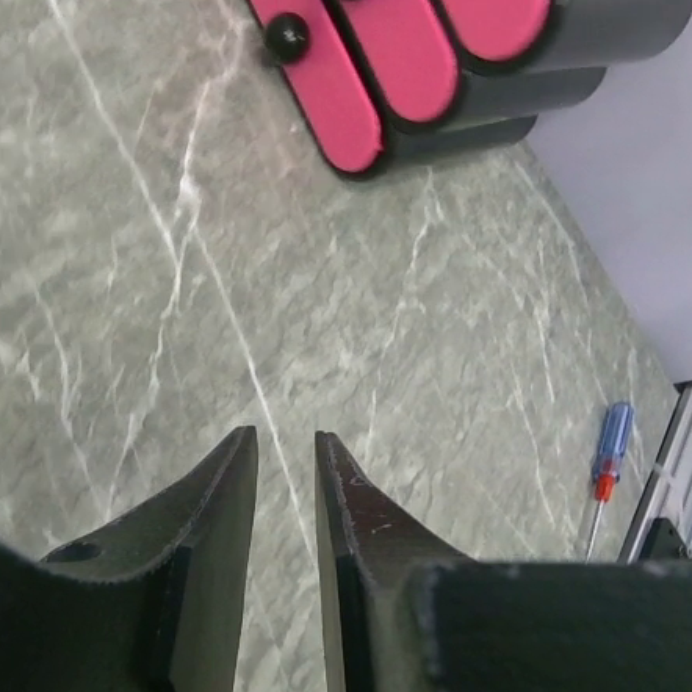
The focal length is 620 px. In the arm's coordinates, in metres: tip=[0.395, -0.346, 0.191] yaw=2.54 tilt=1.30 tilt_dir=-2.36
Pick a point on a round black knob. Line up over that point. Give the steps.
Round black knob: pixel (285, 38)
Going straight down, the gripper lands at: (91, 513)
Offset right in the image ≈ 0.065 m
Offset up in the image ≈ 0.289 m
Image right, in the arm's axes = (cos(yaw), sin(yaw)) = (cos(2.54), sin(2.54)) = (-0.824, 0.566)
Image up, in the arm's axes = (-sin(yaw), cos(yaw)) = (-0.566, -0.824)
Move = offset right × image right + offset up × image up = 0.065 × (-0.824, 0.566) + 0.289 × (-0.566, -0.824) = (-0.217, -0.201) m
Goal = tip + move = (0.395, -0.346) + (-0.217, -0.201) = (0.178, -0.547) m
Distance to move = √((-0.217)² + (-0.201)²) = 0.296 m
Lined up before the move (within 0.02 m)? 0.296 ≥ 0.02, so no
